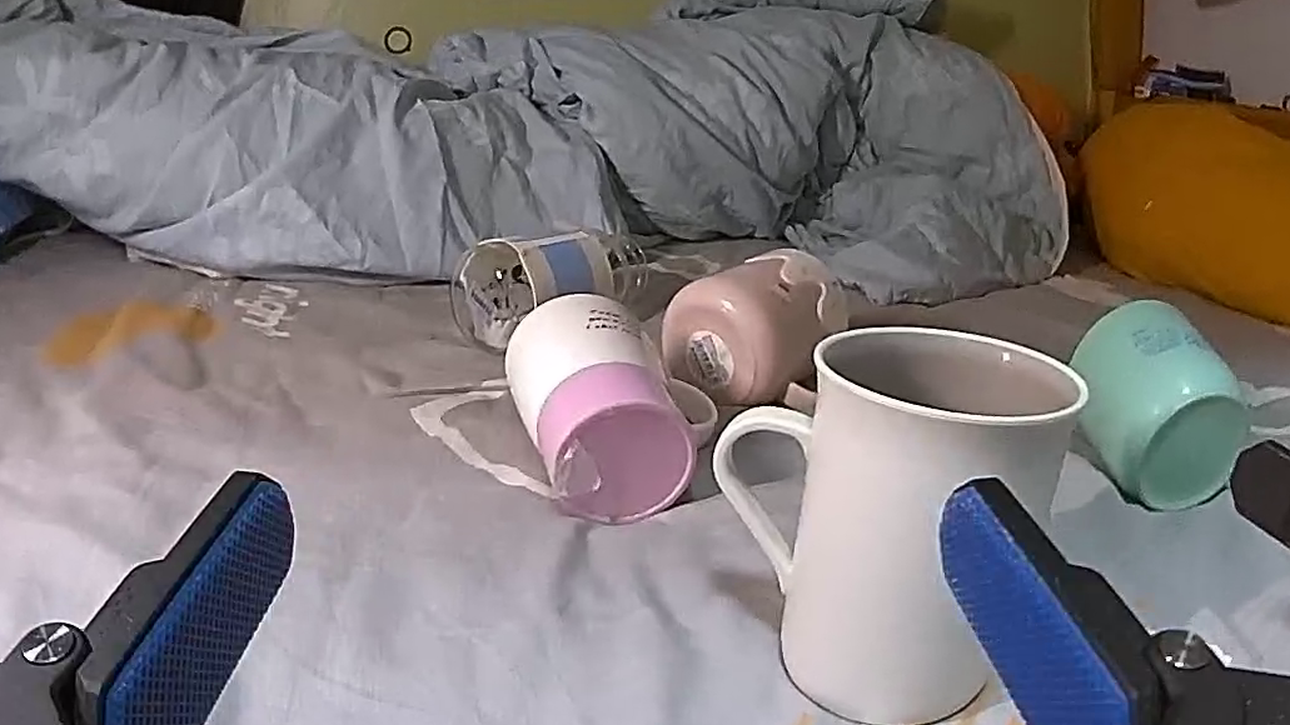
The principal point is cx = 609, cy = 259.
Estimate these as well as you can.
How many millimeters is the white mug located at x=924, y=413 from the camera along each axis? The axes are x right, y up, z backward; give signed x, y, z. -> 76, -38, -173
